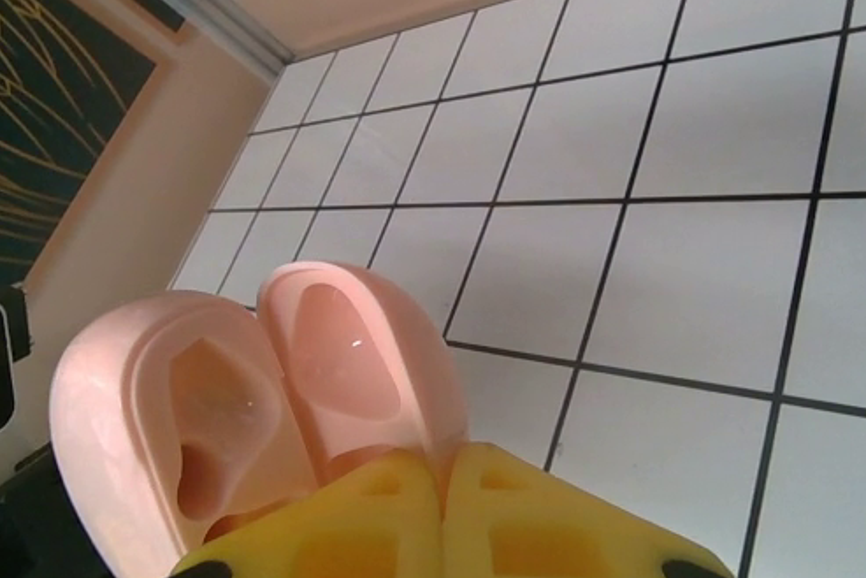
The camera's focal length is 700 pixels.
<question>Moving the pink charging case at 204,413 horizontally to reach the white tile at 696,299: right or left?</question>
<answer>right</answer>
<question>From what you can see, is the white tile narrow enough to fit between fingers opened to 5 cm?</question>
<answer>no</answer>
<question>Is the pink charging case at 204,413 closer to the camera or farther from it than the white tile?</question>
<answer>closer</answer>
